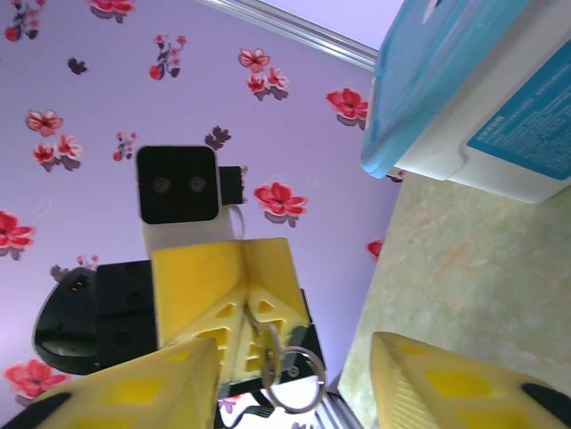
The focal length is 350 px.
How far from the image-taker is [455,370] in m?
0.071

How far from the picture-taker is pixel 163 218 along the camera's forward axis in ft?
0.580

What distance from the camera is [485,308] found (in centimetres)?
37.0

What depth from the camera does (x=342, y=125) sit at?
795 mm

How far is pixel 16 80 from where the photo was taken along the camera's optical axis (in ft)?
2.348

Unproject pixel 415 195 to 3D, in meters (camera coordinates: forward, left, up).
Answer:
(0.636, -0.233, 0.036)

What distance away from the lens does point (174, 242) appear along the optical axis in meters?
0.178

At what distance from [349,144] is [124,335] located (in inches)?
26.65

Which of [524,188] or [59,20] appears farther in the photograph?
[59,20]

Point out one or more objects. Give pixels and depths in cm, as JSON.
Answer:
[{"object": "slim grey key", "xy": [265, 338], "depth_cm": 11.3}]

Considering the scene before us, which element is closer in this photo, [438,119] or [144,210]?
[144,210]

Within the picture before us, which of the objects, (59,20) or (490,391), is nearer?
(490,391)

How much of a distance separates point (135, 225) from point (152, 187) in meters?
0.597

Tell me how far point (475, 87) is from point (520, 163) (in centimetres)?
9.8

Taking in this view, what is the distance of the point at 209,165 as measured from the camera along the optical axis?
7.40 inches

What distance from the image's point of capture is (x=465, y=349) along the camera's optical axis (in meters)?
0.377

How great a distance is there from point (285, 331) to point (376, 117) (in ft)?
0.976

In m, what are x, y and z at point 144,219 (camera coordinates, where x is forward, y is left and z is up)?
(0.173, 0.071, -0.002)
